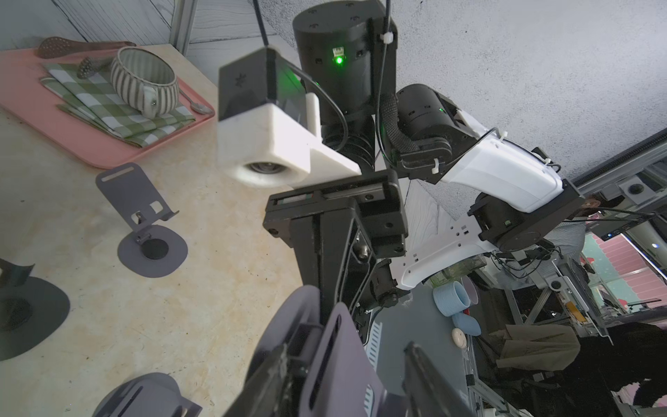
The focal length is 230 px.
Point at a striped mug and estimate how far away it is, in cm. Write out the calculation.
Position in the image: (144, 81)
Edges: (128, 104), (161, 59)
Apparent size = √((161 - 128)² + (104 - 59)²) = 56 px
True size ≈ 10.5 cm
Distance from the camera = focal length × true size / apparent size = 230 × 10.5 / 56 = 43.1 cm
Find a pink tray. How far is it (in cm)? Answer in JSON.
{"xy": [109, 152], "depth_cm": 39.4}
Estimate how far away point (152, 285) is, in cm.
34.9
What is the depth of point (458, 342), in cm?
76.6
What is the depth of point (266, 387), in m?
0.070
